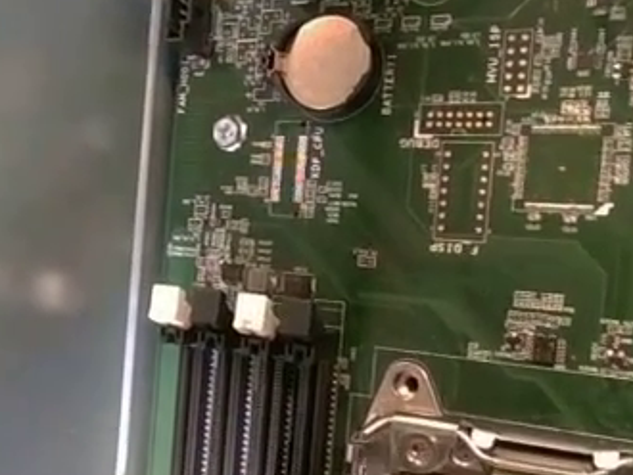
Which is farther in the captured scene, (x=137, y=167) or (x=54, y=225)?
(x=137, y=167)

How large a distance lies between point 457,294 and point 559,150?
3.3cm

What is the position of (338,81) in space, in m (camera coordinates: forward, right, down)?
(0.160, 0.004, -0.032)

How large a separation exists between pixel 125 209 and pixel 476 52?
0.269ft

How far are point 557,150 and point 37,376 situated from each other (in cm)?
11.1

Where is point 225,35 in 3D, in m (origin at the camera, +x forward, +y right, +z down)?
(0.176, -0.021, -0.046)

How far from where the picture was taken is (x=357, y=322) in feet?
0.53

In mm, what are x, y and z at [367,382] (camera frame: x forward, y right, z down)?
(160, 11, 31)

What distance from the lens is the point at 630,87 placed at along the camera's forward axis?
14.7 cm

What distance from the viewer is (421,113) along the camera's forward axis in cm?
16.0

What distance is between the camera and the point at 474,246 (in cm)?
15.5

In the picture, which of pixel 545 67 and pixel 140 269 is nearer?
pixel 545 67

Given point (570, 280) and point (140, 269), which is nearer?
point (570, 280)

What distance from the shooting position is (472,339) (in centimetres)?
15.4

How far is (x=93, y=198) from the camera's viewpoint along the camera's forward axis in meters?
0.16

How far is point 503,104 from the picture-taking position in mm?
155

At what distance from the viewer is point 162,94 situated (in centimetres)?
17.8

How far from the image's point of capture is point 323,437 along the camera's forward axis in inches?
6.34

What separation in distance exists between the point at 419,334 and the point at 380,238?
0.02 metres

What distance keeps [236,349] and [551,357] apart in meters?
0.06

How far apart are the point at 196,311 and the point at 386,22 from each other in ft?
0.24
